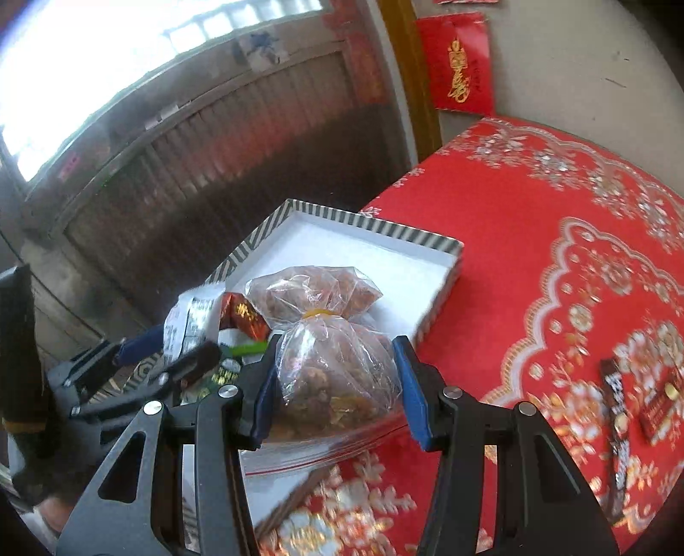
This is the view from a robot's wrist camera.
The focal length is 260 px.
please estimate depth for the red-clothed worktop @ (535, 256)
[A] 42 centimetres
[B] 21 centimetres
[C] 10 centimetres
B
Depth check: is the spot at pixel (561, 327) in front of the spot at pixel (311, 401) from the camera's point of view?
[A] No
[B] Yes
A
The spot at pixel (232, 285) further away than the spot at pixel (184, 197)?
[A] Yes
[B] No
B
The red-clothed worktop @ (535, 256) is how far from the spot at pixel (464, 148)?
[A] 74 centimetres
[B] 129 centimetres
[C] 24 centimetres
[D] 42 centimetres
C
How far away from the viewer does the spot at pixel (134, 203) sit?
[A] 139 centimetres
[B] 298 centimetres
[C] 30 centimetres
[D] 65 centimetres
C
how far away is the spot at pixel (464, 148) from the camera in this shot
[A] 70 centimetres
[B] 36 centimetres
B
